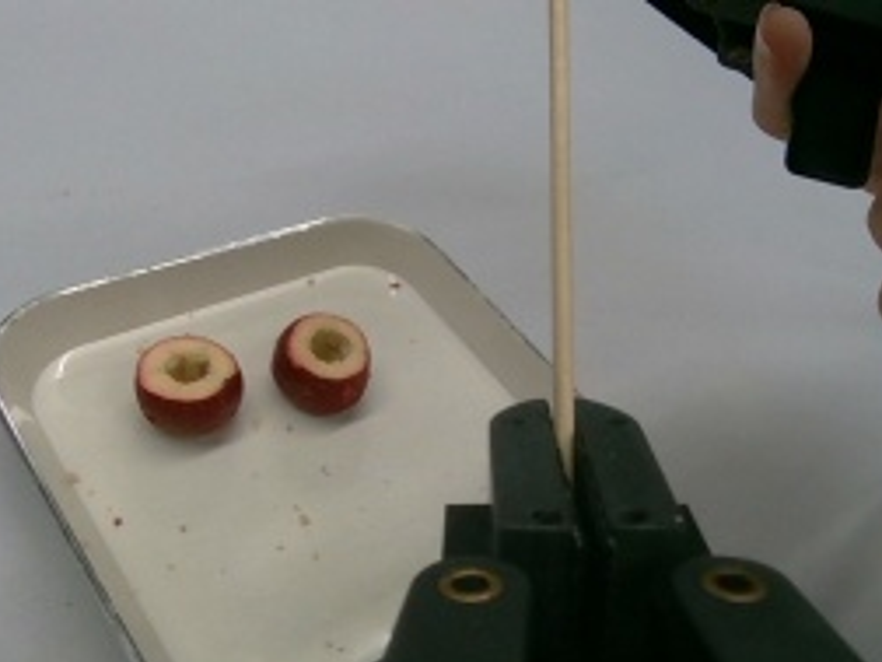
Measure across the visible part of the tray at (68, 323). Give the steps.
Actual span: about 15.0 cm
Edges: (77, 552), (507, 318)
Span in the image = sqrt((507 - 77)^2 + (552 - 318)^2) = 490 px
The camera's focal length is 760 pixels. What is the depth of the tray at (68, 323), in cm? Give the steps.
Distance = focal length * actual span / span in the image = 760 * 15.0 / 490 = 23.3 cm
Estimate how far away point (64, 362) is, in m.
0.228
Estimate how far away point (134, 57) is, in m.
0.341
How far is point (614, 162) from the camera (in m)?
0.388
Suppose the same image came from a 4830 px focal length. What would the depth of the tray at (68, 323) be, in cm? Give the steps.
Distance = focal length * actual span / span in the image = 4830 * 15.0 / 490 = 147.9 cm
